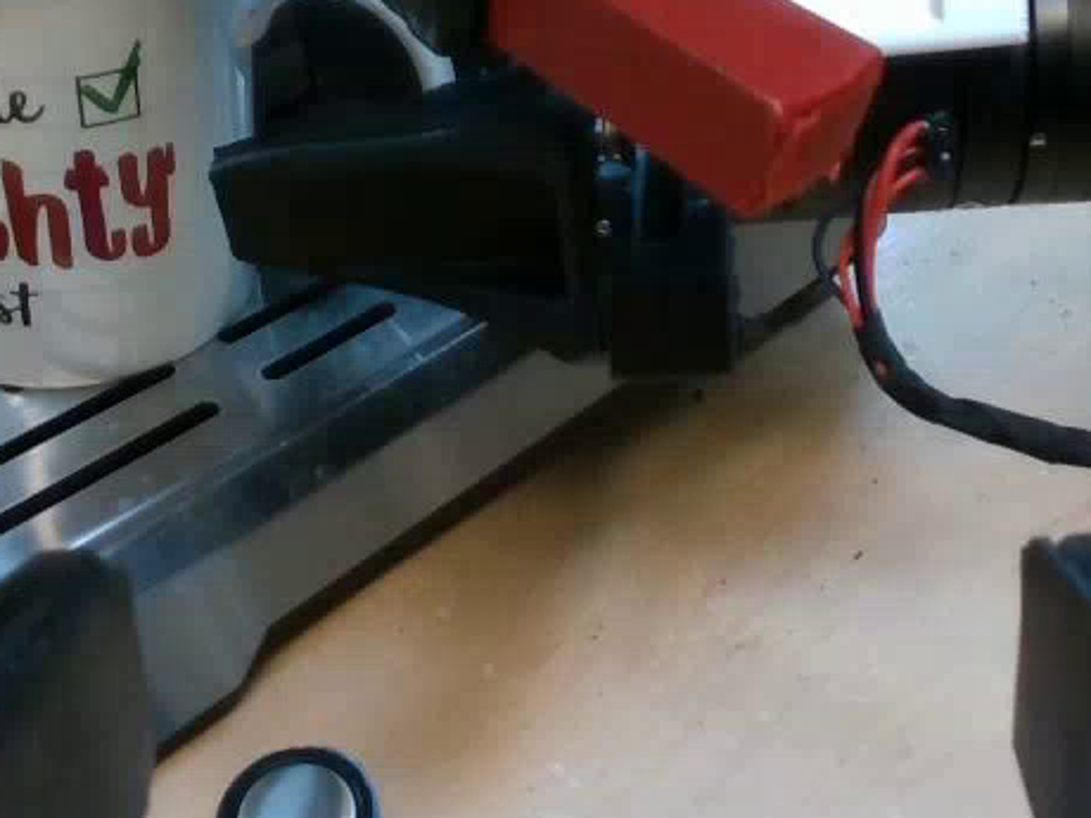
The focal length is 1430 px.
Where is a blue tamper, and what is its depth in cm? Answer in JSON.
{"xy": [295, 812], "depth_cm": 22.3}
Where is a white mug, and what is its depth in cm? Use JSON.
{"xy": [15, 129], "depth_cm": 25.6}
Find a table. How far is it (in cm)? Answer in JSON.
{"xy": [774, 579], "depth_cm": 35.4}
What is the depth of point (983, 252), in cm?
46.1
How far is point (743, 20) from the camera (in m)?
0.165
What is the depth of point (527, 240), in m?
0.236
